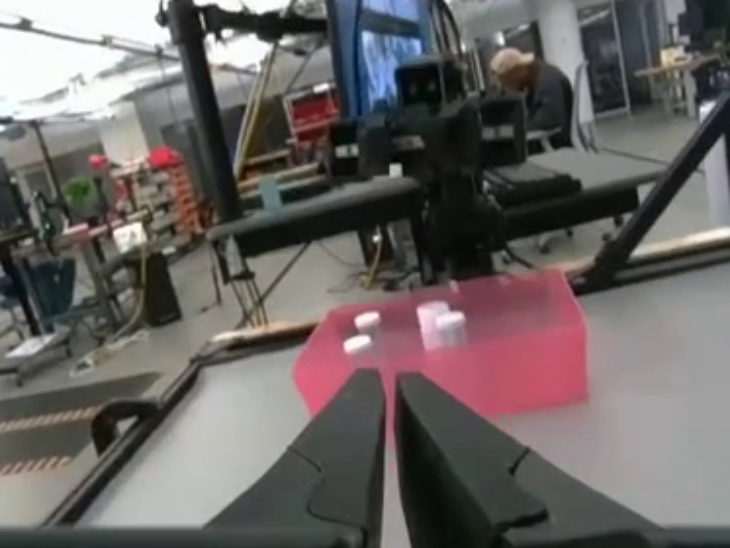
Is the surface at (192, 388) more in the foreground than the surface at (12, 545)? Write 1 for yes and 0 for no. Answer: 0
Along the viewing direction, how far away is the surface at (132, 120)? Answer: about 404.3 centimeters
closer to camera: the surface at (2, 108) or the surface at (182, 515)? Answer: the surface at (182, 515)
